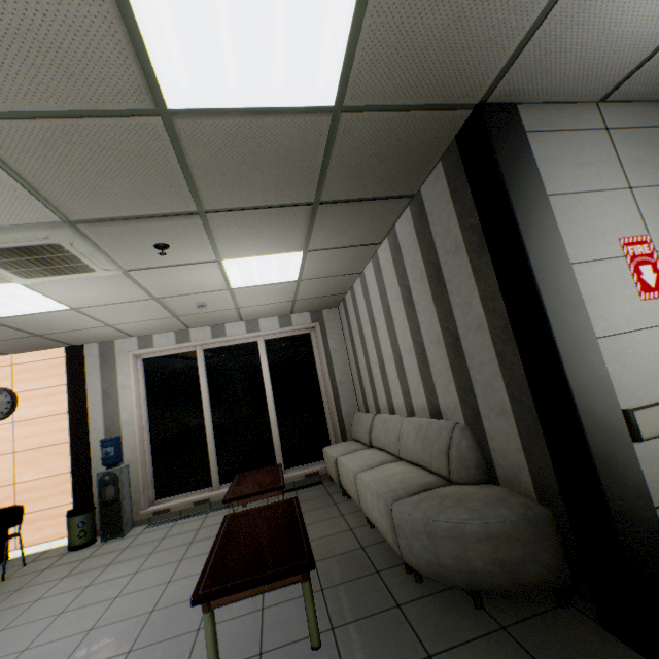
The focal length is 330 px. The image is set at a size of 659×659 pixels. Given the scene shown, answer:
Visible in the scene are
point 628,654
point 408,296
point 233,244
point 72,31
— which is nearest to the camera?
point 72,31

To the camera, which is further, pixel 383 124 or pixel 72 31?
pixel 383 124

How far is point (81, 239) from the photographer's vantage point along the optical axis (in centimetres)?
279

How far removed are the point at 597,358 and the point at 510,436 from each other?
832 millimetres

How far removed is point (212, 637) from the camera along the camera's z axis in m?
2.08

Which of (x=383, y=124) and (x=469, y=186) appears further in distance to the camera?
(x=469, y=186)

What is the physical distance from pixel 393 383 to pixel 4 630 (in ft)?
15.5

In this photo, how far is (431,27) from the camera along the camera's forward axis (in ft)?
5.44

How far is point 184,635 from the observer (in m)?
2.55

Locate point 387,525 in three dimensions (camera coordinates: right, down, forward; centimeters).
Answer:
(52, 175, 295)

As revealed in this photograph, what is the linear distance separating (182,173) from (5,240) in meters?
1.58

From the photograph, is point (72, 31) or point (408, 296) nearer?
point (72, 31)

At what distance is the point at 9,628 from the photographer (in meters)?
3.16

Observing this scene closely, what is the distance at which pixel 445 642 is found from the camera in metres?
2.02

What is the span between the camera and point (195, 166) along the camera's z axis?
2.27 meters

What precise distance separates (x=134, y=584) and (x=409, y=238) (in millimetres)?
4743

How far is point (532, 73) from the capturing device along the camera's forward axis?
2057mm

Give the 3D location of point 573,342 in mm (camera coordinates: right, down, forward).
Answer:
(1432, 76, 1938)

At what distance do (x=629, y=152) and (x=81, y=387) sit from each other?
783 centimetres

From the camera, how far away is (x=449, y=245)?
9.23 ft

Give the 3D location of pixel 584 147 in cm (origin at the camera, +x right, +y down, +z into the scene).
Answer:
(180, -128, 233)

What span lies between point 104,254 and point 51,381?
4228mm

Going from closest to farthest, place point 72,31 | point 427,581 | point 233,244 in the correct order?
point 72,31
point 427,581
point 233,244
